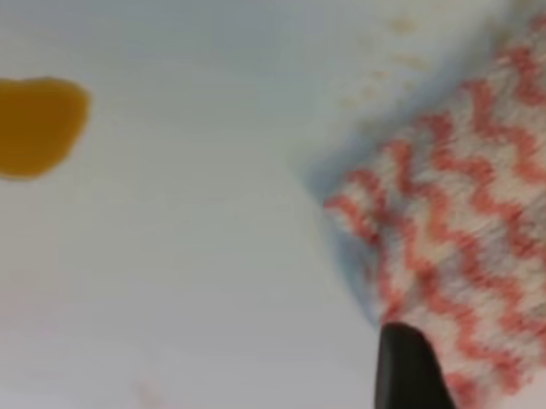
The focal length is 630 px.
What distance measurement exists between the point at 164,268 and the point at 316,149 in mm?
73

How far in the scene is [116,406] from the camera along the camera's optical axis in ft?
0.81

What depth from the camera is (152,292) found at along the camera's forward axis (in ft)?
0.79

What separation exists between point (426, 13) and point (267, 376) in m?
0.14

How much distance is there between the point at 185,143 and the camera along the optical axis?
0.771 feet

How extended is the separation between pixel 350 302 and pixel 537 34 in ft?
0.37

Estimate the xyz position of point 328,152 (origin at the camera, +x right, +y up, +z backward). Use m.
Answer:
(0.020, 0.019, -0.229)

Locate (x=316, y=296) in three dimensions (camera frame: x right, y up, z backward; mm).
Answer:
(16, -34, -234)

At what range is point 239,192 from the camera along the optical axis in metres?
0.23

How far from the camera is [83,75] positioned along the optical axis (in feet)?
0.78

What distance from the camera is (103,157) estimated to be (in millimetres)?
239

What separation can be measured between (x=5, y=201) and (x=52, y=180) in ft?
0.07

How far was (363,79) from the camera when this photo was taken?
227 millimetres

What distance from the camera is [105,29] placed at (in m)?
0.24

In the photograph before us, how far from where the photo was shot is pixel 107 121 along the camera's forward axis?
23.8 centimetres

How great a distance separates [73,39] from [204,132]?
6.2 centimetres

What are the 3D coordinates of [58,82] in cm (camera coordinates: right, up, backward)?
(-8.2, 4.7, -23.8)

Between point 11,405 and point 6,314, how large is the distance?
0.04m
